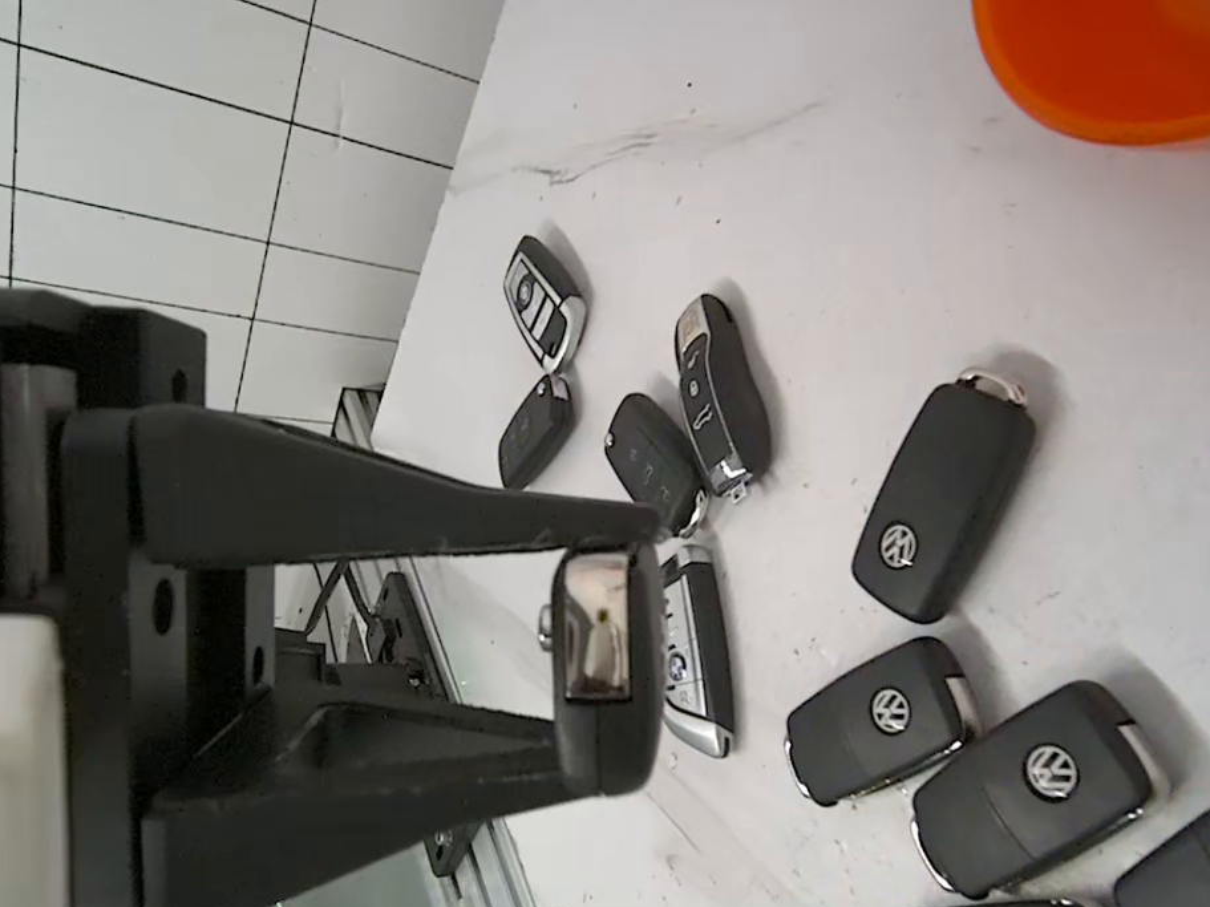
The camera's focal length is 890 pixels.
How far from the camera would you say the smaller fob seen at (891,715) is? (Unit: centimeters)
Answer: 26.7 cm or so.
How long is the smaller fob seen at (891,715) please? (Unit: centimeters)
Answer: Best guess, 6.4 cm.
